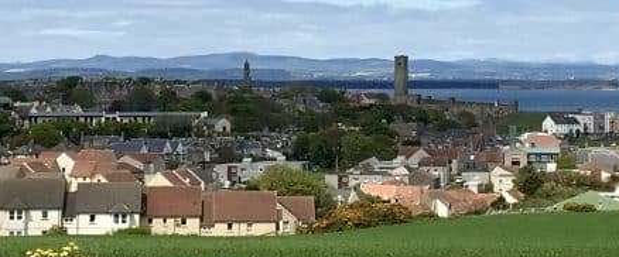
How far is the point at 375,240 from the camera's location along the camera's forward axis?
3329 cm

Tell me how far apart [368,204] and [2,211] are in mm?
23601

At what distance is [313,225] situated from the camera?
2095 inches

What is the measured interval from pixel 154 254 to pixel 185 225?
45.5 metres

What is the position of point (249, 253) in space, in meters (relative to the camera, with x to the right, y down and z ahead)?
(-0.98, 2.03, 23.51)

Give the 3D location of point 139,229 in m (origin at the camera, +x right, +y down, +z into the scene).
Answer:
(-7.46, 4.43, 63.39)

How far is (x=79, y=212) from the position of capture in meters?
71.8

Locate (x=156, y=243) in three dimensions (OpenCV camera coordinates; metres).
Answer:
(-3.11, 2.33, 29.33)

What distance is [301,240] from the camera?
3270 centimetres

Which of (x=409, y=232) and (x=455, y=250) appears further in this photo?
(x=409, y=232)

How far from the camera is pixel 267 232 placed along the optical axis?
65.5 metres

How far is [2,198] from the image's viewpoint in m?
72.7

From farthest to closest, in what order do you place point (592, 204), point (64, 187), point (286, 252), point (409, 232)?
point (64, 187) → point (592, 204) → point (409, 232) → point (286, 252)

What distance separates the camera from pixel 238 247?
2644 cm

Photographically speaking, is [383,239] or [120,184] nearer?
[383,239]

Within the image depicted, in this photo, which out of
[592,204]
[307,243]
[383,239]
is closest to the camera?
[307,243]

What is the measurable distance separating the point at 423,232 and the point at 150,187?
36.5 metres

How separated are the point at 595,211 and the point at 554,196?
2700 centimetres

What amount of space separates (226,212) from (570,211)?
1879 centimetres

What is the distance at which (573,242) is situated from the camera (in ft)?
101

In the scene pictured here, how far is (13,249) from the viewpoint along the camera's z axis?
2464 centimetres

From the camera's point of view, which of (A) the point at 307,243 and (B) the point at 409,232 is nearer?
(A) the point at 307,243

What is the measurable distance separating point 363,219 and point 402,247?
24127mm
